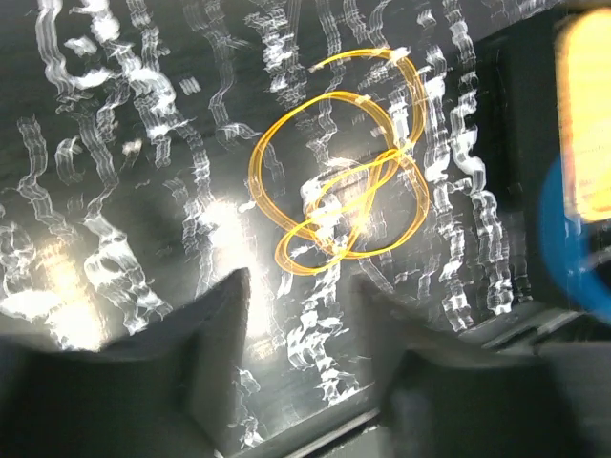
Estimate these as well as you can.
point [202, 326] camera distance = 9.9 centimeters
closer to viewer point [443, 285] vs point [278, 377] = Point [278, 377]
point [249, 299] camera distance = 29.3 centimeters
